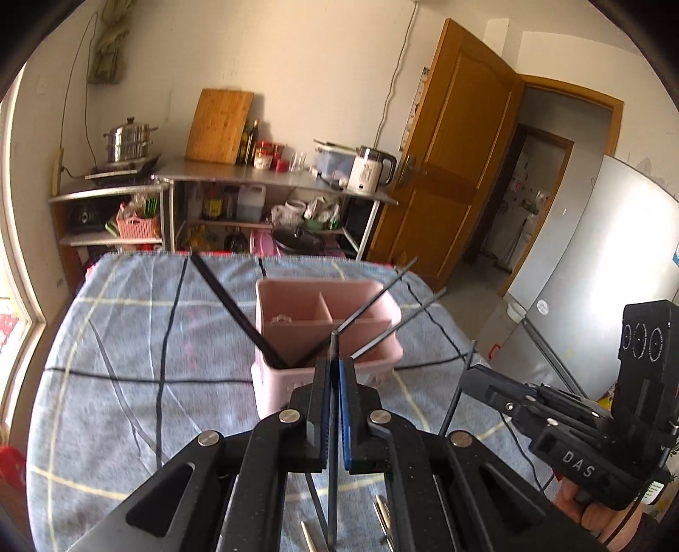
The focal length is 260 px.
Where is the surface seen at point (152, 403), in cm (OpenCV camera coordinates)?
(-21.9, 12.6, 23.5)

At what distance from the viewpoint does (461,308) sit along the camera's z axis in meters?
2.093

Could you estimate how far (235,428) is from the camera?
25.4 cm

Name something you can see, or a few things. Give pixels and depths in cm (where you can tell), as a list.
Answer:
- desk [127,382]: 23.9 cm
- single black chopstick [333,446]
- metal shelf rack [272,183]: 106.5 cm

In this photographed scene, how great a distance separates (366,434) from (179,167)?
4.556 ft

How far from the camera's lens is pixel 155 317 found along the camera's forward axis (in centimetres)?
33.7

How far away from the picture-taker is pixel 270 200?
148.4 cm

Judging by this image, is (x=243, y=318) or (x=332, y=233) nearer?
(x=243, y=318)

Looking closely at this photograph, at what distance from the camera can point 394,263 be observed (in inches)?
66.94

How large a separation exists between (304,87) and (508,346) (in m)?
1.696

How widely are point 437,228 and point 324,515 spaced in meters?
1.718

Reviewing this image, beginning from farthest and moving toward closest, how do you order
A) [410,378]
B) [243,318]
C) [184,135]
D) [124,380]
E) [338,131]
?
[338,131] → [184,135] → [410,378] → [124,380] → [243,318]

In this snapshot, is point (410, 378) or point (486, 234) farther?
point (486, 234)

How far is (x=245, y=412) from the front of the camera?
0.274 metres

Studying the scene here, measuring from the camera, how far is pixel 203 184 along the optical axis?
3.948ft

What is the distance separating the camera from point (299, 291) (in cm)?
28.2

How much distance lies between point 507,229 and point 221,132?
365.5 centimetres

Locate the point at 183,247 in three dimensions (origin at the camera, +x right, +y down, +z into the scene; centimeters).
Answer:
(-86.4, -27.9, 127.0)
